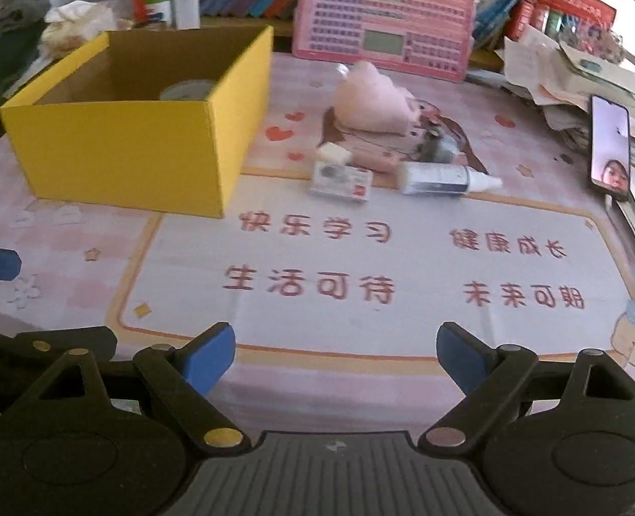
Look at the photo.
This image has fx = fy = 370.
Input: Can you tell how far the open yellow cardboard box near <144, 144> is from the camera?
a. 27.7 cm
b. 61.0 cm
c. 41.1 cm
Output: a.
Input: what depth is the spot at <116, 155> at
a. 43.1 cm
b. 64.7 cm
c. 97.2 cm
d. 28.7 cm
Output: d.
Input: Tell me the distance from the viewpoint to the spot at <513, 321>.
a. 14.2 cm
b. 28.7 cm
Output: b.
